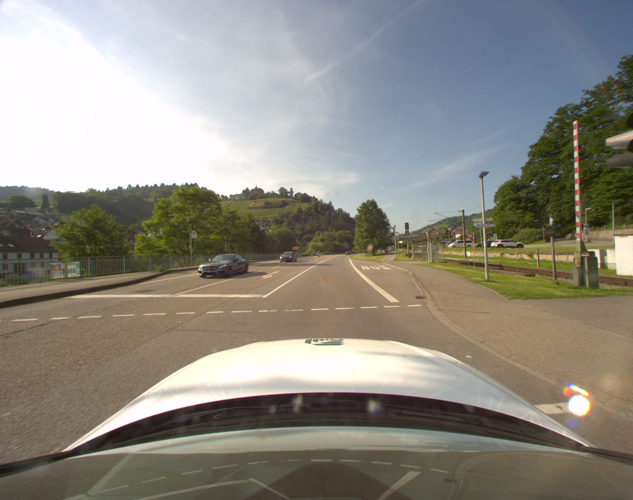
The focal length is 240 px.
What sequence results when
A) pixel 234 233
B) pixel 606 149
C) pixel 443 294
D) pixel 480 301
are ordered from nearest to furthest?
pixel 606 149, pixel 480 301, pixel 443 294, pixel 234 233

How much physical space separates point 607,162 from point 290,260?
31.7 meters

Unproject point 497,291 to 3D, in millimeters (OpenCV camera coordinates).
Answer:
(5862, 1405, 7855)

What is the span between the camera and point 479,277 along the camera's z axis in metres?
11.0

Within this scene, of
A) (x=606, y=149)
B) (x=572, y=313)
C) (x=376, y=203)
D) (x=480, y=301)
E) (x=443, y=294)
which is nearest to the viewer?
(x=606, y=149)

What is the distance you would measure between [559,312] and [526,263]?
2335cm

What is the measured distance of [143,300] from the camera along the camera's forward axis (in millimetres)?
7812

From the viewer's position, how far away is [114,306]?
7008 mm

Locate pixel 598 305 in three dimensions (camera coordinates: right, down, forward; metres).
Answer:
(7.42, 1.50, 6.33)

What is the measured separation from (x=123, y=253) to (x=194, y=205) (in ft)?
47.1

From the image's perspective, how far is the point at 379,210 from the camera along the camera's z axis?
6359cm

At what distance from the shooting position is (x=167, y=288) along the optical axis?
10.3m

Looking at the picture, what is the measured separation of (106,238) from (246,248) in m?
24.0

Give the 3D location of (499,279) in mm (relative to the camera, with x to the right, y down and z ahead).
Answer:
(8195, 1401, 10858)

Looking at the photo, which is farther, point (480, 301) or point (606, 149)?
point (480, 301)

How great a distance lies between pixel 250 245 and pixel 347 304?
4163 centimetres

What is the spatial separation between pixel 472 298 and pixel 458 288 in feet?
4.21

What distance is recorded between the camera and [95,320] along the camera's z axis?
5.38 m

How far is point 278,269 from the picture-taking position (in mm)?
20692

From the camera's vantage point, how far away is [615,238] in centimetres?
1435

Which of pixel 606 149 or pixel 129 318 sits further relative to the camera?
pixel 129 318

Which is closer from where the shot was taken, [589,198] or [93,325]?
[93,325]

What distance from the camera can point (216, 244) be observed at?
34.1 metres
